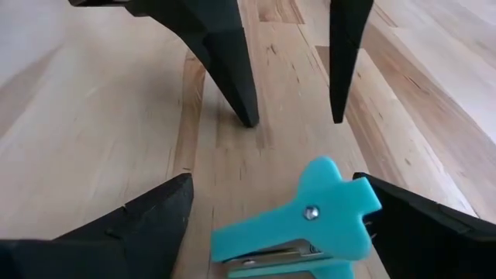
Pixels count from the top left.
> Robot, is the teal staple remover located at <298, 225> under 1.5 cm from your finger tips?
no
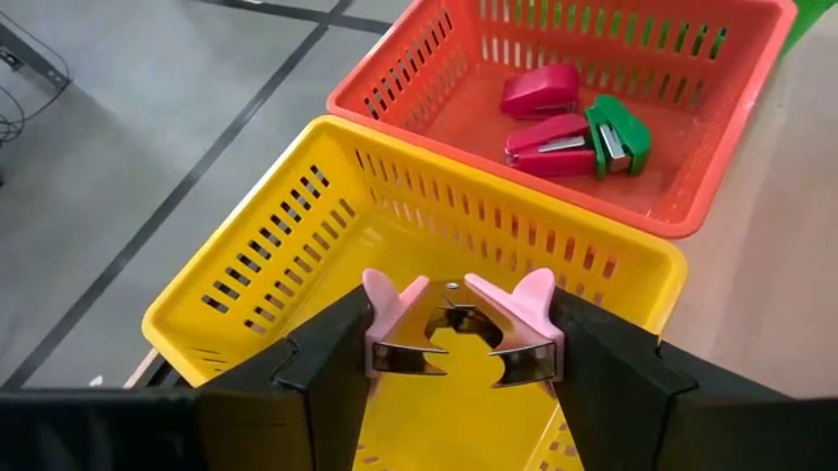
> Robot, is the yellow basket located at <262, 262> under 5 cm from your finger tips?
no
